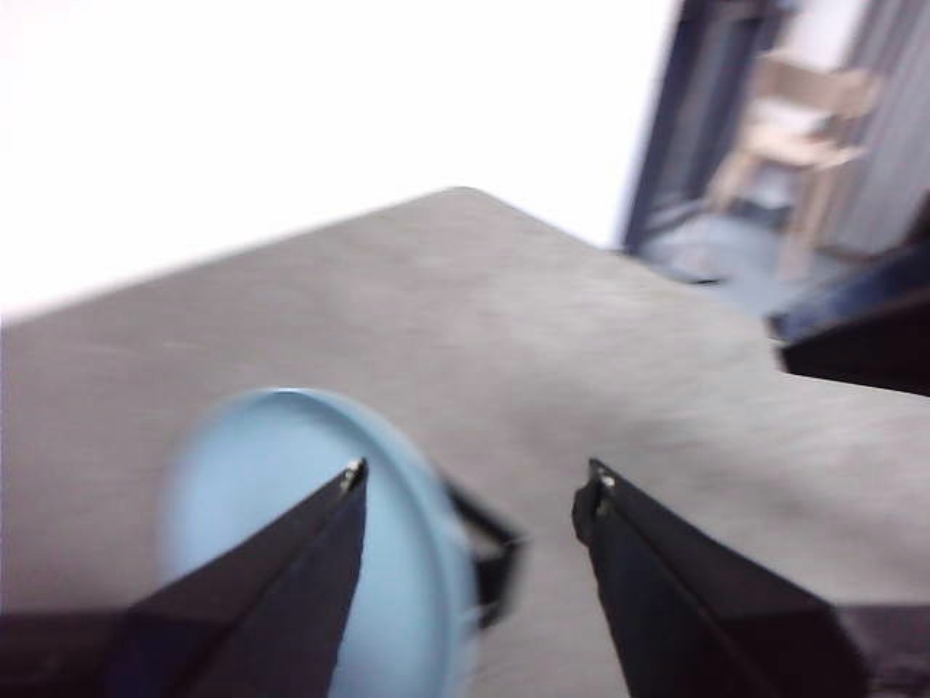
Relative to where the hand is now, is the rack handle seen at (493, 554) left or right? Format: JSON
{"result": "right"}

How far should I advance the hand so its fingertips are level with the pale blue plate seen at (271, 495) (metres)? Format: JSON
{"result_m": 0.213}

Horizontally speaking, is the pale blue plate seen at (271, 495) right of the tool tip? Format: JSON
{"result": false}

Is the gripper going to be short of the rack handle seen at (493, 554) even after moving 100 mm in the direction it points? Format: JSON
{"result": true}

